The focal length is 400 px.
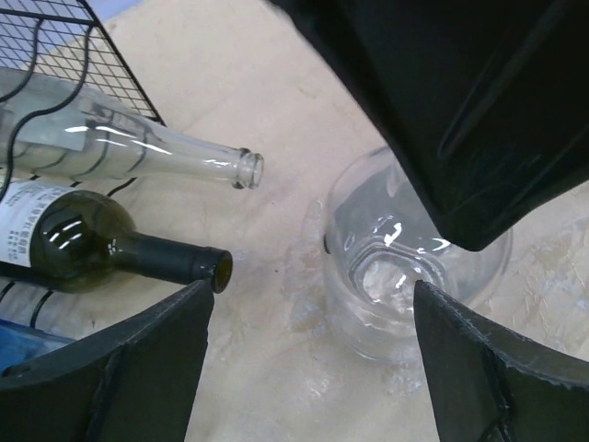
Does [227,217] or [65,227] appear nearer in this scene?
[65,227]

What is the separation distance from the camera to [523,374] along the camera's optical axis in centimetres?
6.6

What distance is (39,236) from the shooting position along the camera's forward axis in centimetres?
26.9

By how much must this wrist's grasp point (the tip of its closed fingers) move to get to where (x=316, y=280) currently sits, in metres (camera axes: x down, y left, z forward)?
(0.022, -0.011, 0.169)

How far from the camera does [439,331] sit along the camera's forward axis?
4.51 inches

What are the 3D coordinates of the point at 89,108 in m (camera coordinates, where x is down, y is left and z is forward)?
(-0.086, 0.154, 0.316)

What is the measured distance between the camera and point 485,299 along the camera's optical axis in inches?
11.48

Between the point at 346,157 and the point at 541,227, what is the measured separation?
181mm

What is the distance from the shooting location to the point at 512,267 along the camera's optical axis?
0.302 m

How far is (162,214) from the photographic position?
36.4cm

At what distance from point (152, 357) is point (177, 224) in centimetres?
26.9

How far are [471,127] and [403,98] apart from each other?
1.7 cm

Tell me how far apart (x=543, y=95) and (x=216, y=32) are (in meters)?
0.471

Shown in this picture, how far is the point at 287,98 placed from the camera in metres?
0.414

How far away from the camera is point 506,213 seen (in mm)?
94

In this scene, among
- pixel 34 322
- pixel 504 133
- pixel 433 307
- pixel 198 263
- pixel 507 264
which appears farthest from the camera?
pixel 34 322

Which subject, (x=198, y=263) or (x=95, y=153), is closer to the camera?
(x=198, y=263)

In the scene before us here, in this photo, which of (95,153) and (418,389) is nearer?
(418,389)

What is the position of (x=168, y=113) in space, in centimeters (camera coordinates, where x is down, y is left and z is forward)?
(-11.1, 12.8, 42.2)

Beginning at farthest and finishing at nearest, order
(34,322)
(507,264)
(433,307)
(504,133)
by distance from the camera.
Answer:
(34,322) > (507,264) > (433,307) > (504,133)

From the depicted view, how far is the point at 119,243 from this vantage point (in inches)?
10.96

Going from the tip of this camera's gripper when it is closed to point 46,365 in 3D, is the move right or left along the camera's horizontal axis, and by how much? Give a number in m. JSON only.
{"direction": "left", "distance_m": 0.054}

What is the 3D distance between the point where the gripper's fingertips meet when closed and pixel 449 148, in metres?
0.076

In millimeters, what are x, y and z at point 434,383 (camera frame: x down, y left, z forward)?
(51, -44, 119)

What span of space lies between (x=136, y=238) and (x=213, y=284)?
65 mm

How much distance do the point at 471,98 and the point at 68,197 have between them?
27.9 cm

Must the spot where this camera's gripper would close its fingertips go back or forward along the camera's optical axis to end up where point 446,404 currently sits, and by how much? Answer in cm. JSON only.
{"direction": "back", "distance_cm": 4.1}
